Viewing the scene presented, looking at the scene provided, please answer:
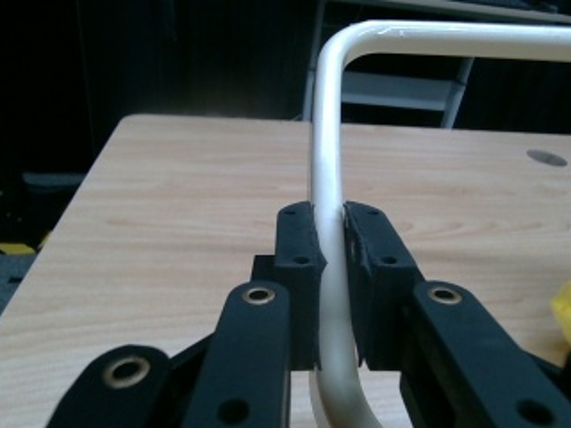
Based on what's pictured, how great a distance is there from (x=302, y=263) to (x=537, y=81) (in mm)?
2558

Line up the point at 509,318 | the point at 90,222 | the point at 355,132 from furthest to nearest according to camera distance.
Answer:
the point at 355,132
the point at 90,222
the point at 509,318

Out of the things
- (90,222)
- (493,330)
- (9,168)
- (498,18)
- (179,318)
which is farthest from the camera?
(498,18)

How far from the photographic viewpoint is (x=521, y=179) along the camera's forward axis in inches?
17.53

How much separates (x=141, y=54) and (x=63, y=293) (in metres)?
1.231

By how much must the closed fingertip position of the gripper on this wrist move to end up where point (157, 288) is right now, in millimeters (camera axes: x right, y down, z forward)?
(-95, 41, 144)

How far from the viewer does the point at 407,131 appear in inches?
21.21

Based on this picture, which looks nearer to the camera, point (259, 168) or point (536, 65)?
point (259, 168)

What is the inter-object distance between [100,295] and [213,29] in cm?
189.1

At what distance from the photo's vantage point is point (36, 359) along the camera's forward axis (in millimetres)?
207

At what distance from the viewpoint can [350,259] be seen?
0.092 meters

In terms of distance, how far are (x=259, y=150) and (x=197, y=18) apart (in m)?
1.682

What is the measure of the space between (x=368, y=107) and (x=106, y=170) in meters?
1.999

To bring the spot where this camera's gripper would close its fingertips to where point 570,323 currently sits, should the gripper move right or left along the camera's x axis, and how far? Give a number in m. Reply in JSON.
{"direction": "right", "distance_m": 0.148}

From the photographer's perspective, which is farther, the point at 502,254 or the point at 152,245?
the point at 502,254

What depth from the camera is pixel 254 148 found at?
17.42 inches

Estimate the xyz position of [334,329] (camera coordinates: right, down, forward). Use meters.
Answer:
(0.011, 0.026, 0.086)

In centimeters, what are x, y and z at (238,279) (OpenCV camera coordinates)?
(-3.3, 4.5, 27.1)

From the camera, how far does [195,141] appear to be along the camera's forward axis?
0.445 m

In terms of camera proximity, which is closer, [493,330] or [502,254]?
[493,330]

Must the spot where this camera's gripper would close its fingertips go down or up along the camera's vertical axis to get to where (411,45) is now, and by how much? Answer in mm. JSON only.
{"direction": "up", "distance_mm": 79}

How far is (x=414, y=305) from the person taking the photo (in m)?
0.070

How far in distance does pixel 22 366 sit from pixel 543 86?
2.604 m

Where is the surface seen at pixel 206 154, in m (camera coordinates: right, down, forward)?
(-0.086, -0.065, 0.423)

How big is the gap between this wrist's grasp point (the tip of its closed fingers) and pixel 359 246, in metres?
0.030

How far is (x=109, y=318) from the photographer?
233mm

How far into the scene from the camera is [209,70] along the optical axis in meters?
1.973
